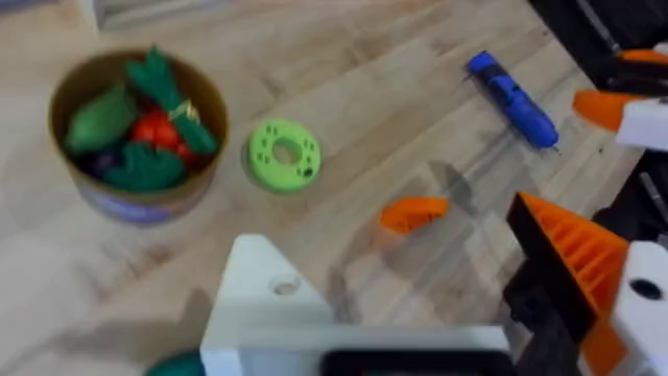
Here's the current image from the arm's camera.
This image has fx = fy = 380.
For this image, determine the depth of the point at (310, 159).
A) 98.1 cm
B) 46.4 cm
B)
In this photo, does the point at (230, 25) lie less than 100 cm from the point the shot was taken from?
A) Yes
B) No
A)
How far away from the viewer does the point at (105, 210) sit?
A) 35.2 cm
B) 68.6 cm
A)
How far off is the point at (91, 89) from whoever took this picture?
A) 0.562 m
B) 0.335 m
B)
